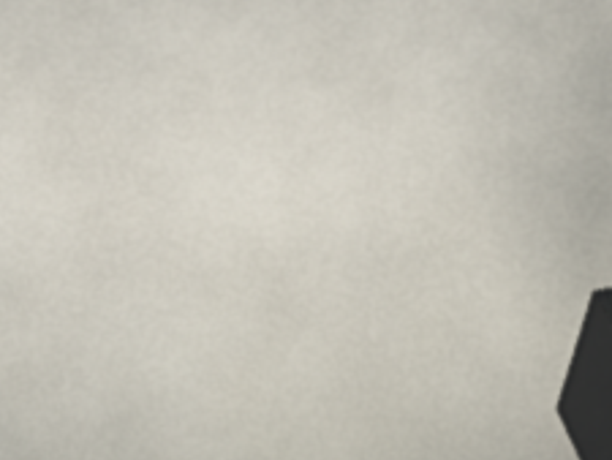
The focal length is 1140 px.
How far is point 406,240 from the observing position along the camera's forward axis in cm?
15.6

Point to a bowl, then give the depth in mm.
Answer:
(140, 148), 146 mm

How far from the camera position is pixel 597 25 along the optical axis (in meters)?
0.145

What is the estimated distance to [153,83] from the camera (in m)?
0.141

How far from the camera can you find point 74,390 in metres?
0.152
